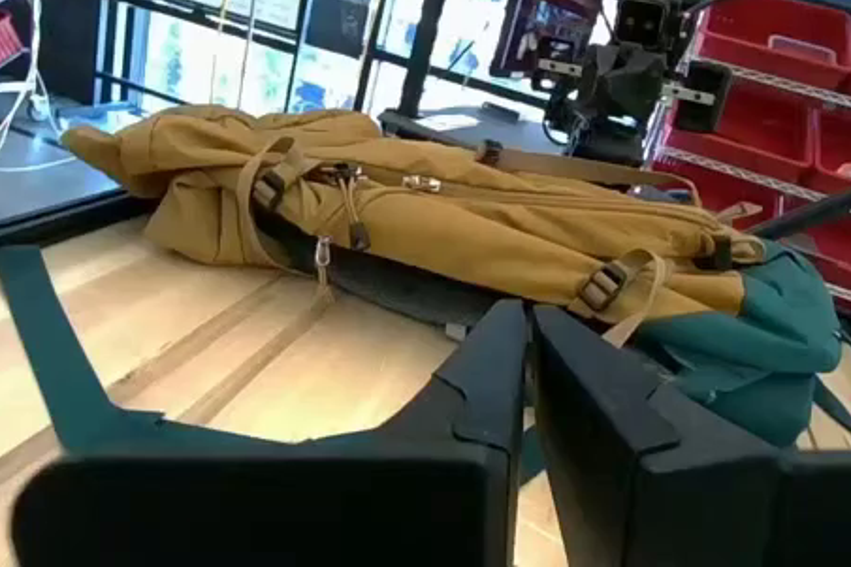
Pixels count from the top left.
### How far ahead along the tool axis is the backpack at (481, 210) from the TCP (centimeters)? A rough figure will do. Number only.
32

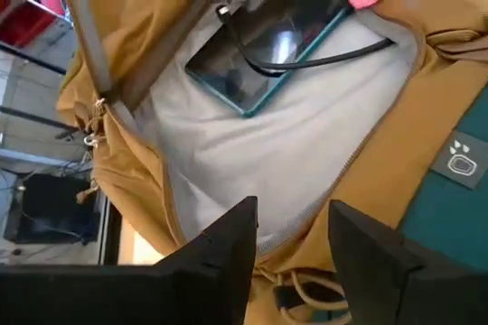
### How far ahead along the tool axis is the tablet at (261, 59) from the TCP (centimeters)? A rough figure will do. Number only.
19

